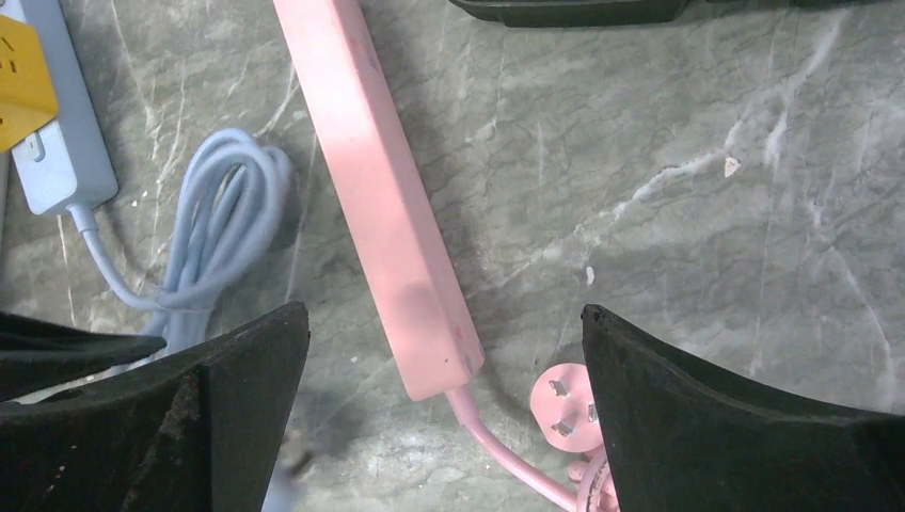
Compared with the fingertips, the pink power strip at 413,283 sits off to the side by 0.014m left.
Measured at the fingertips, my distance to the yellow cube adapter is 0.280m.
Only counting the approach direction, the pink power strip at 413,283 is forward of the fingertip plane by 0.032m.
